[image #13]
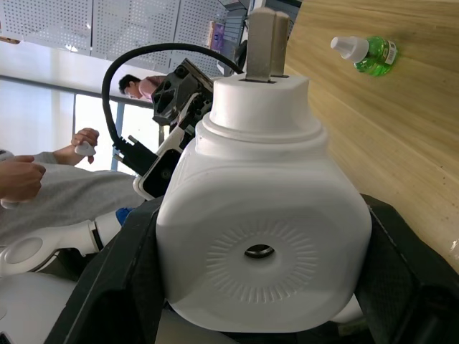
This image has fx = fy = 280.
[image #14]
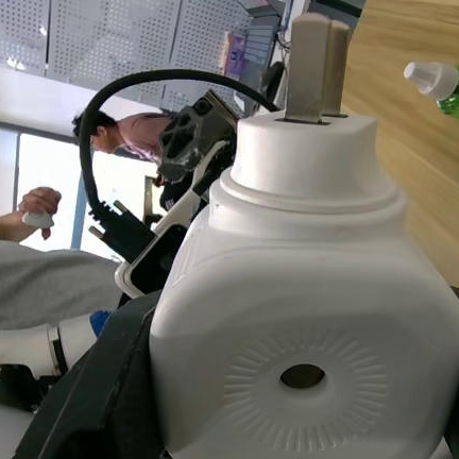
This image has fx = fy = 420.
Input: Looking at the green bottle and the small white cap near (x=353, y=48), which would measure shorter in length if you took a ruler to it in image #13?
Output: small white cap
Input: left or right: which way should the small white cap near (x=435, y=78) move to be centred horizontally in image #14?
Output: left
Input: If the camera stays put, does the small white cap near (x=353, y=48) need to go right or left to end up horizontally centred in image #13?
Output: left
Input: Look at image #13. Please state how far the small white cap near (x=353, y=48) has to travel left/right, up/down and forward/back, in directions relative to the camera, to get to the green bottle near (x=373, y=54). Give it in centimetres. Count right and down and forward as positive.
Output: (2.7, 0.5, 0.4)
